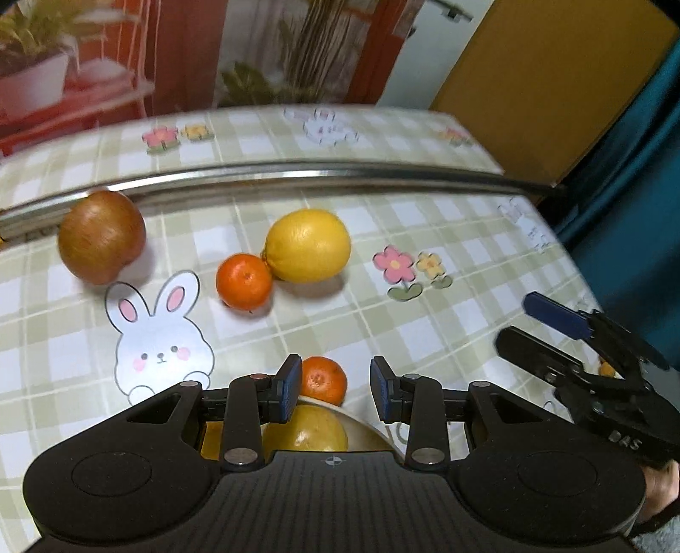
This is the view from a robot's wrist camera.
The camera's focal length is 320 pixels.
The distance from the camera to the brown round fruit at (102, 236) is 158 mm.
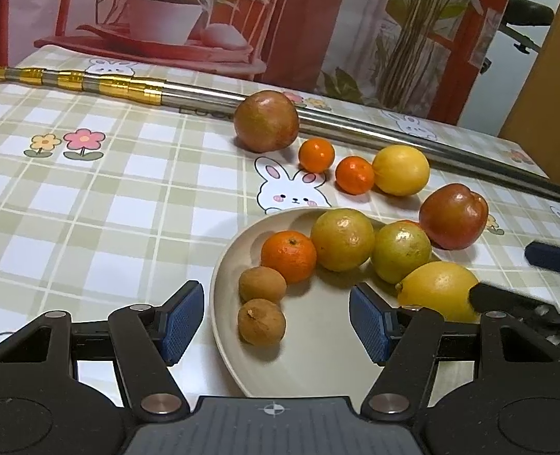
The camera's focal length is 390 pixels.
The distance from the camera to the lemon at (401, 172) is 373 mm.
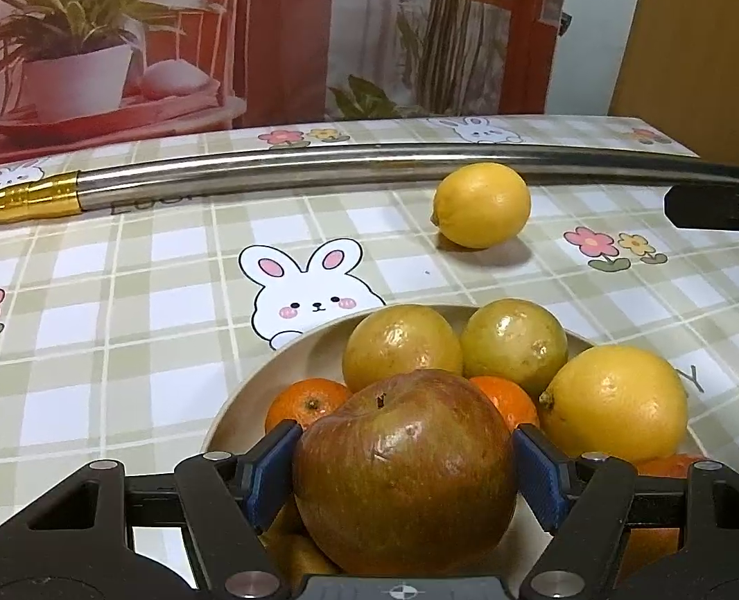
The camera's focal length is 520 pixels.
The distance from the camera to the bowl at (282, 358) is 205 mm.
